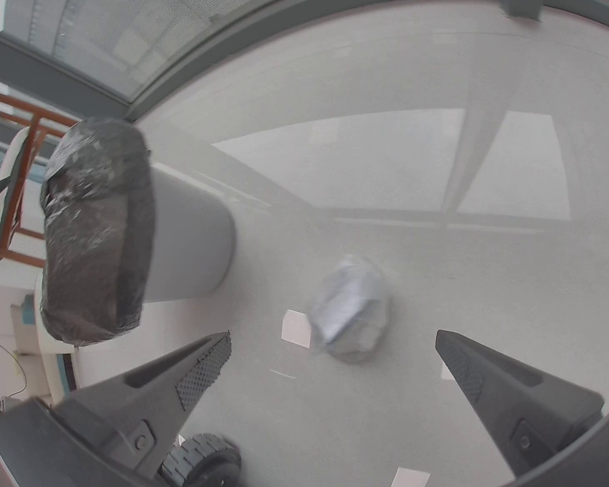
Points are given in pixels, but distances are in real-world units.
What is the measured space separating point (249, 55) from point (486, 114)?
0.508 metres

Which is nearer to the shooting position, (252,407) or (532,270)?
(532,270)

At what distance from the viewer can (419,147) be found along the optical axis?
197mm

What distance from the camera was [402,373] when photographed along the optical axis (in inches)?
7.19

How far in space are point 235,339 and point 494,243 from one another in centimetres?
33.9

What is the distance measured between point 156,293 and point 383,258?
0.264 metres

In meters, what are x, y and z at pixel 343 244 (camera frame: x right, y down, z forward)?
(0.042, 0.001, 0.231)

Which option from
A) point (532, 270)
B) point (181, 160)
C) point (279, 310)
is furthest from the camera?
point (181, 160)

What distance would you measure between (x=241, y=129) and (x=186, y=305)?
328 mm

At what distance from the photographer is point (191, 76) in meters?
0.527

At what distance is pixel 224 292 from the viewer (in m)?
0.321

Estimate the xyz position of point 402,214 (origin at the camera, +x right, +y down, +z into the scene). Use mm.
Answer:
(98, -28, 202)

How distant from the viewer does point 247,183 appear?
0.322 metres

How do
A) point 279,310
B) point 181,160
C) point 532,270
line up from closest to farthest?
point 532,270
point 279,310
point 181,160

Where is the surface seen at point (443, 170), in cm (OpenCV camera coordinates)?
(13.9, -7.3, 18.3)

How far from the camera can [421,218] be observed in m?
0.191

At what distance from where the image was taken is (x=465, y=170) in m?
0.171

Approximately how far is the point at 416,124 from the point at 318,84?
0.563ft

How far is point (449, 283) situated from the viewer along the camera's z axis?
171 mm

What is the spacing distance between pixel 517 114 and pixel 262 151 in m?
0.340

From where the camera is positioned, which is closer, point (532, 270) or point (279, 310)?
point (532, 270)

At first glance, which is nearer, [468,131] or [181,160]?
[468,131]

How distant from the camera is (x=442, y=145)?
185 mm
